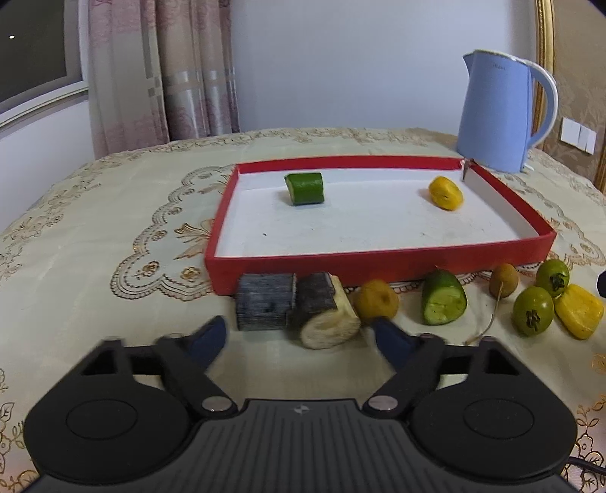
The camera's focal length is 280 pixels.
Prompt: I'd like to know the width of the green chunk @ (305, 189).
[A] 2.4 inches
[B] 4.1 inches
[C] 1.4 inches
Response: C

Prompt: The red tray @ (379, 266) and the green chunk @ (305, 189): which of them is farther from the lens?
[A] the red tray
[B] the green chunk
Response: B

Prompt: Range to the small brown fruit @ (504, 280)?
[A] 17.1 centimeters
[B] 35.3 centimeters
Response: A

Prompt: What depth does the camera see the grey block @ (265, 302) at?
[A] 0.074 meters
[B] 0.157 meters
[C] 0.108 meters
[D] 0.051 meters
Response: B

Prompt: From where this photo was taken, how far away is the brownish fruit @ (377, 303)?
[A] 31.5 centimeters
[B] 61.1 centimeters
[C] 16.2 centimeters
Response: C

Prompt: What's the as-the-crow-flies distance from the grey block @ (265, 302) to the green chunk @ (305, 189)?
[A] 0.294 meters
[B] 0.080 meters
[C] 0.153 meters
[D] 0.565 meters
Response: C

